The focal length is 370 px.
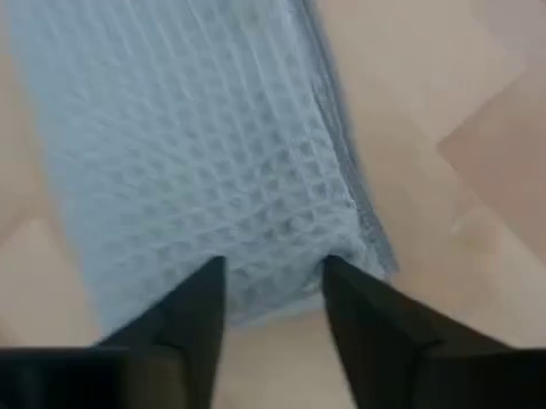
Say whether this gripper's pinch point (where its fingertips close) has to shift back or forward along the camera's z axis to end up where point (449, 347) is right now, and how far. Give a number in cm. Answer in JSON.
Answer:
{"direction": "back", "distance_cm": 4.9}

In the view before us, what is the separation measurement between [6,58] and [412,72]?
16.5cm

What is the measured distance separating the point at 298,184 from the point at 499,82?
84mm

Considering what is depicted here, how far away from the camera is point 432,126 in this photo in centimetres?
14.1

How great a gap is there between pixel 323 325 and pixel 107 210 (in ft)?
0.310

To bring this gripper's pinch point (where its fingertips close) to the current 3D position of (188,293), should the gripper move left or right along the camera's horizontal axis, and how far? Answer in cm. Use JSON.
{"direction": "left", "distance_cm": 2.1}

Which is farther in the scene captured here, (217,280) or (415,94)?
(415,94)

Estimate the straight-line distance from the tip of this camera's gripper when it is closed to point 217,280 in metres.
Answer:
0.027

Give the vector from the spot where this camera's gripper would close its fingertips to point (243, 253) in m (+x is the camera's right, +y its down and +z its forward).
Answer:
(-0.014, -0.001, 0.030)

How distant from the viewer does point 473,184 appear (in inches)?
5.51

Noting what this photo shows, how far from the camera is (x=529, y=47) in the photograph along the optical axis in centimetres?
14.2

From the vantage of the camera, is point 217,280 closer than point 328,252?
Yes

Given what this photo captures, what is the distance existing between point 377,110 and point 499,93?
4.5 centimetres

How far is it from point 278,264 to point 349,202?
1.37 inches

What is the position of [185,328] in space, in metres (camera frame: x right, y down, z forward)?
(-0.015, 0.021, 0.063)

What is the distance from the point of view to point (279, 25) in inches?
5.50

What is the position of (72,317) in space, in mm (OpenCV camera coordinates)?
(-80, 45, 141)

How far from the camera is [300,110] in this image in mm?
138

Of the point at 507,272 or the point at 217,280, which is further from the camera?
the point at 507,272

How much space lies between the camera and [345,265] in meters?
0.100

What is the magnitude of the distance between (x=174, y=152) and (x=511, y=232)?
5.05 inches

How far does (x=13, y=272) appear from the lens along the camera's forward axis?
14.3cm

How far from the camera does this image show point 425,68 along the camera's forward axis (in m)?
0.142

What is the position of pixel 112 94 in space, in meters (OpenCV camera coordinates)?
(-0.065, -0.044, 0.144)

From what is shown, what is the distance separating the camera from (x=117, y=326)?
0.459 ft
